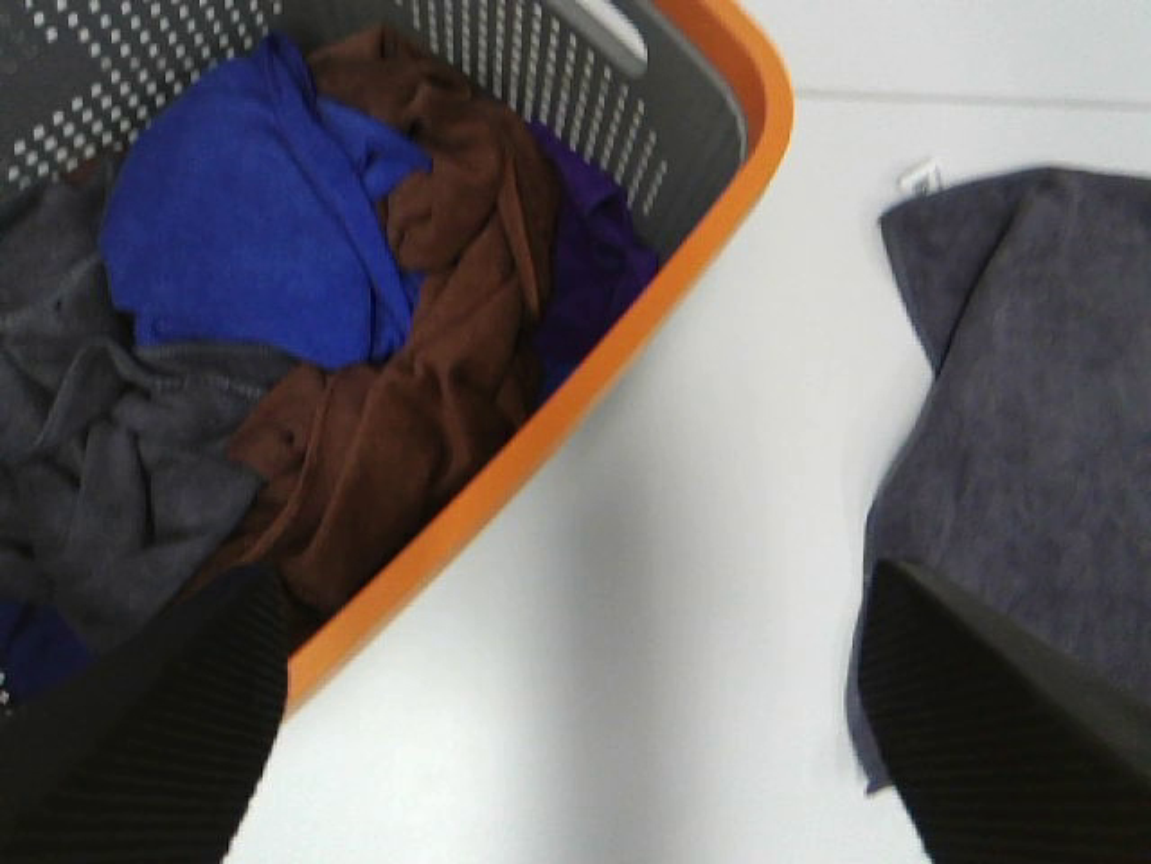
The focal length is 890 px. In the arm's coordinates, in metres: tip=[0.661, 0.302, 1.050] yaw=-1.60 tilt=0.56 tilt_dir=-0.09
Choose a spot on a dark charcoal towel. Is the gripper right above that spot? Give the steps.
Dark charcoal towel: at (1017, 490)
Going straight down, the gripper lands at: (529, 585)
Offset right in the picture ≈ 0.251 m
Offset up in the picture ≈ 0.052 m
Picture right, in the arm's axes = (cos(yaw), sin(yaw)) = (cos(-1.60), sin(-1.60)) = (-0.029, -1.000)
Picture up, in the arm's axes = (-sin(yaw), cos(yaw)) = (1.000, -0.029)
Move = offset right × picture right + offset up × picture up = 0.251 × (-0.029, -1.000) + 0.052 × (1.000, -0.029) = (0.045, -0.253) m
Target = tip + move = (0.661, 0.302) + (0.045, -0.253) = (0.706, 0.049) m
Length of the move = √(0.045² + (-0.253)²) = 0.257 m
Lined up (within 0.02 m)? 0.257 ≥ 0.02, so no
